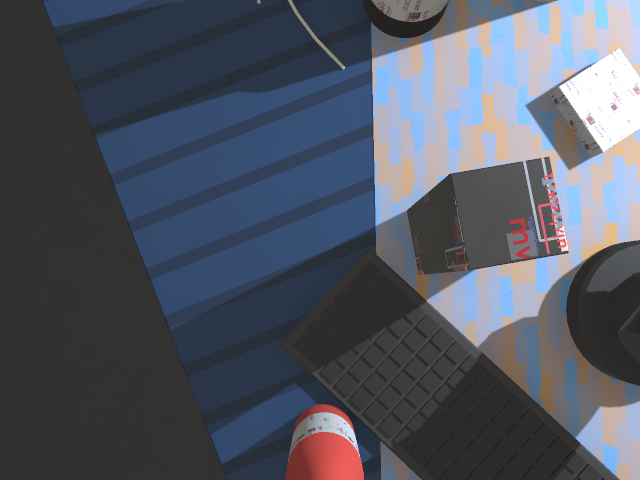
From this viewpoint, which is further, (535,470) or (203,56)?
(203,56)

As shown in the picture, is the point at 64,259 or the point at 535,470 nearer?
the point at 535,470

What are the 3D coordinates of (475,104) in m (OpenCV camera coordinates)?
(0.159, -0.139, 0.631)

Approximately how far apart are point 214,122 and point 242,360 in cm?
24.3

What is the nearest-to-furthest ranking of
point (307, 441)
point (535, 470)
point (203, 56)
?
point (307, 441), point (535, 470), point (203, 56)

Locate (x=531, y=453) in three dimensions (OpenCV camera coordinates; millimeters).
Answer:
(202, 204, 591)

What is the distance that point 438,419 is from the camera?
595 millimetres

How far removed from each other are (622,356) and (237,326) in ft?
1.209

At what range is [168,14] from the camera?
0.639 metres

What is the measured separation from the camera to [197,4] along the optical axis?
0.640 meters

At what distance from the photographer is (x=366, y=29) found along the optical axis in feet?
2.092

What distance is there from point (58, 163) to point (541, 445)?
41.46 inches

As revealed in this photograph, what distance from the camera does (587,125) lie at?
1.978 feet

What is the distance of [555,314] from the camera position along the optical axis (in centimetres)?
61.6

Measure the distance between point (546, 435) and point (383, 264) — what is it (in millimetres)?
226

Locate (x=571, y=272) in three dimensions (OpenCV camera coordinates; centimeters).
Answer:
(25.2, 3.3, 61.9)

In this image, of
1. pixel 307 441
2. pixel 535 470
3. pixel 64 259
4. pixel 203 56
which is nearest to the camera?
pixel 307 441

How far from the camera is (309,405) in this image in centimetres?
61.1

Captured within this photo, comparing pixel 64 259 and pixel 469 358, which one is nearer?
pixel 469 358

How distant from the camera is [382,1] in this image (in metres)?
0.578

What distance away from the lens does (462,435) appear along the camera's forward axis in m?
0.592

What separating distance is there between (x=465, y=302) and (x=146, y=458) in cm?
84.9

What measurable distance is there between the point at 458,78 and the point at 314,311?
28.0cm
